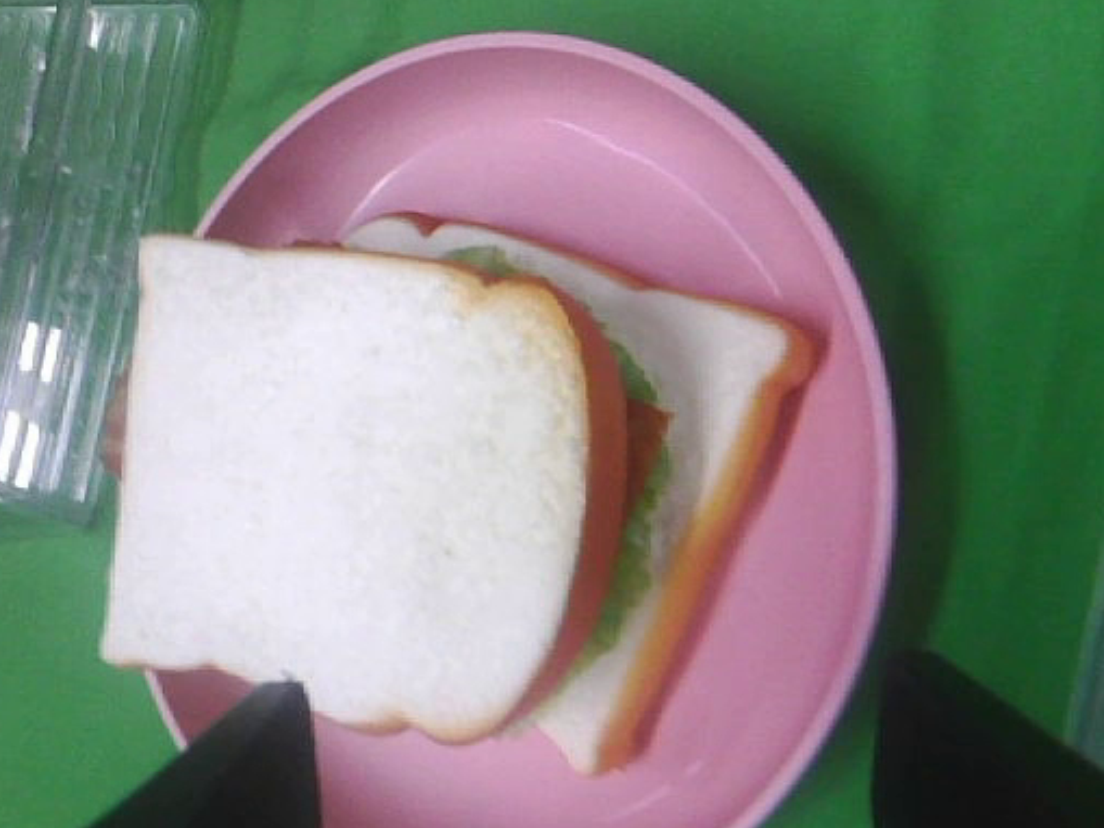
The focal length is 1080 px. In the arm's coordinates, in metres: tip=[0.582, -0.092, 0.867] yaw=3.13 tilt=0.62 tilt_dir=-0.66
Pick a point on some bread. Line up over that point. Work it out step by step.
Bread: pixel (369, 508)
Where the gripper would land: (835, 617)
Error right in the picture ≈ -0.094 m
Error up in the picture ≈ 0.020 m
Picture right, in the arm's axes = (cos(yaw), sin(yaw)) = (cos(3.13), sin(3.13)) = (-1.000, 0.012)
Picture up, in the arm's axes = (-sin(yaw), cos(yaw)) = (-0.012, -1.000)
Move = error right × picture right + error up × picture up = -0.094 × (-1.000, 0.012) + 0.020 × (-0.012, -1.000) = (0.094, -0.021) m
Target = tip + move = (0.582, -0.092) + (0.094, -0.021) = (0.676, -0.113) m
Distance to move = √(0.094² + (-0.021)²) = 0.096 m
Already lined up (within 0.02 m)? 0.096 ≥ 0.02, so no
